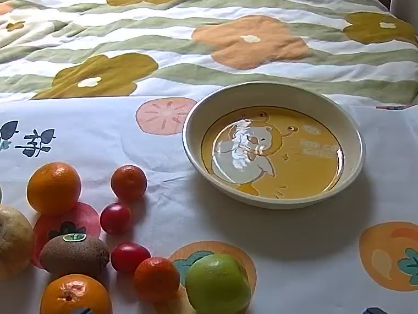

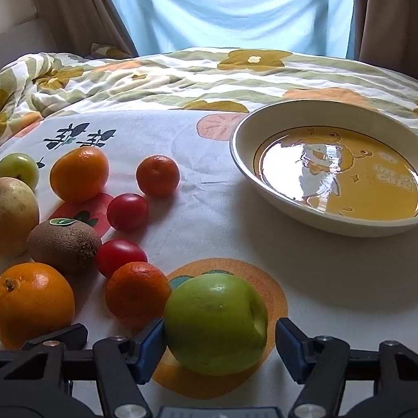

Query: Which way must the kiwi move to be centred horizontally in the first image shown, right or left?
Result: right
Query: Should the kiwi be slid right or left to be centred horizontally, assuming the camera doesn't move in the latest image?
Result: right
